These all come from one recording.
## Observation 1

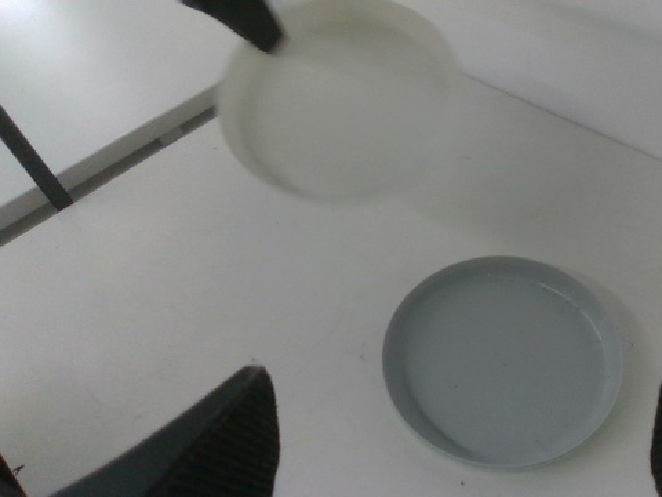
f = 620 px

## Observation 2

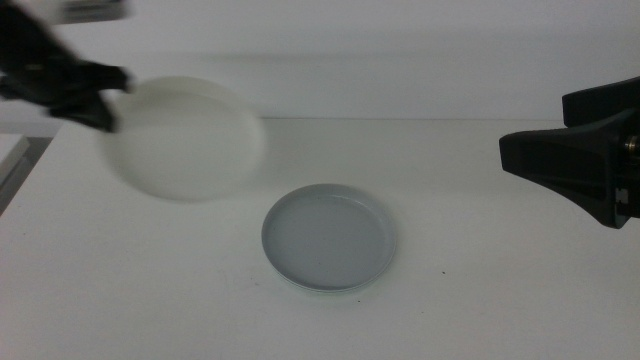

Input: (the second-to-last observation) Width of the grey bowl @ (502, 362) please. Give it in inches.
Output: 7.1 inches
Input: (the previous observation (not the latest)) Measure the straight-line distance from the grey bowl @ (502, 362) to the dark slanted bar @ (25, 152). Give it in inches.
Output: 19.1 inches
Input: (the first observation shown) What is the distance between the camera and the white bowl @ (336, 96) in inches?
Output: 19.3 inches
